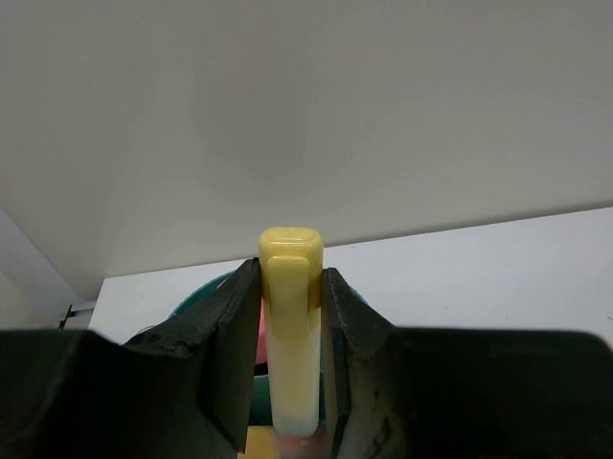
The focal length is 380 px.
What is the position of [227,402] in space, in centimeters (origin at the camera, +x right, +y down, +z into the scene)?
(-1.8, 3.9, 8.6)

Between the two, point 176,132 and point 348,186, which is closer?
point 176,132

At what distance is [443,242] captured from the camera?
1.412ft

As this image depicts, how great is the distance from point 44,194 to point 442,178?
1.268 ft

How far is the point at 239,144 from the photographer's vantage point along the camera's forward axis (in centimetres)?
33.5

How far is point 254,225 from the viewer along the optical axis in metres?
0.398

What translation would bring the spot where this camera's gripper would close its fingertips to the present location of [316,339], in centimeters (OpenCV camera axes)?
(1.0, 2.7, 0.3)

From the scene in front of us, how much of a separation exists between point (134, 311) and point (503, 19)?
423mm

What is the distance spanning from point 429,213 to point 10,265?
425mm

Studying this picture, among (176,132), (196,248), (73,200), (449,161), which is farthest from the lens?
(196,248)

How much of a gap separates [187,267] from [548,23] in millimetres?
409

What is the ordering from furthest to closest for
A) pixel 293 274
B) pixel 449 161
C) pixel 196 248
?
1. pixel 196 248
2. pixel 449 161
3. pixel 293 274

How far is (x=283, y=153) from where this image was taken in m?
0.348

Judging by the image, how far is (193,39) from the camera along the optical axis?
27.3 cm

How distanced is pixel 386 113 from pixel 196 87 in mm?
164

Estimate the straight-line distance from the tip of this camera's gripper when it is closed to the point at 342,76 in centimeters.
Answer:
21.8

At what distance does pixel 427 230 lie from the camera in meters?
0.444

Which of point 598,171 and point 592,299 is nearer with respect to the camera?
point 592,299

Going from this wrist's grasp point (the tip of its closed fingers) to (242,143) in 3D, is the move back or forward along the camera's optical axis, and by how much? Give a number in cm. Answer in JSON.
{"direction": "forward", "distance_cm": 18.6}

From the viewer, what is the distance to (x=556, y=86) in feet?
1.127

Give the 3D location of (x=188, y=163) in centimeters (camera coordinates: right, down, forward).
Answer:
(-10.7, -6.3, 33.9)

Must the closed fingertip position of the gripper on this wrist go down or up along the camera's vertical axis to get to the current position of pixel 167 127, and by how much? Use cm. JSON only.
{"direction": "up", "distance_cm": 10.5}

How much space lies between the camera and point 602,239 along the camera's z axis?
16.55 inches

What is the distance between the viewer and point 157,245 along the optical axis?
0.396m

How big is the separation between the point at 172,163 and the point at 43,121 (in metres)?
0.101

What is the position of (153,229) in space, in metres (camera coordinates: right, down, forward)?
(-0.155, -0.004, 0.382)

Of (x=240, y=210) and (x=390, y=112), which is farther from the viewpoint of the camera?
(x=240, y=210)
